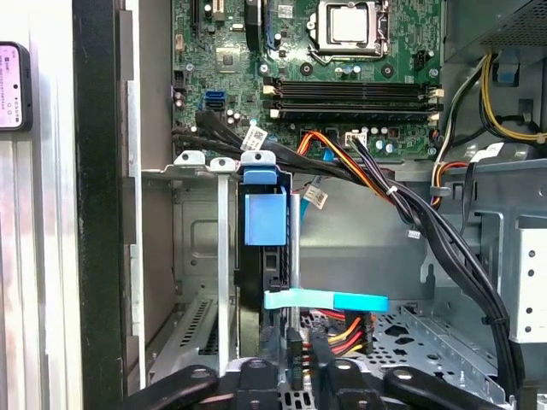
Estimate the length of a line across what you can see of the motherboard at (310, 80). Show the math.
Real span ≈ 24.4 cm
Opposite edges: (173, 80), (439, 80)
Apparent span = 439 - 173 = 266 px
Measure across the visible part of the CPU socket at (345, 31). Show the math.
Real span ≈ 7.3 cm
Opposite edges: (308, 31), (387, 31)
Apparent span = 387 - 308 = 79 px
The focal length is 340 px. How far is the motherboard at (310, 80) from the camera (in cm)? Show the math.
Distance = focal length · real span / apparent span = 340 · 24.4 / 266 = 31.2 cm
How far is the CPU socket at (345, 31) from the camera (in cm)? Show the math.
Distance = focal length · real span / apparent span = 340 · 7.3 / 79 = 31.4 cm
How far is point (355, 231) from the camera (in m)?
0.338
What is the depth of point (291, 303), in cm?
17.1
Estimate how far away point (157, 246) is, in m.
0.265
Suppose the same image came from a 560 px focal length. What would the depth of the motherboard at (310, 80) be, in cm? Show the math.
Distance = focal length · real span / apparent span = 560 · 24.4 / 266 = 51.4 cm
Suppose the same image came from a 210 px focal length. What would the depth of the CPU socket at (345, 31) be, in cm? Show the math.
Distance = focal length · real span / apparent span = 210 · 7.3 / 79 = 19.4 cm
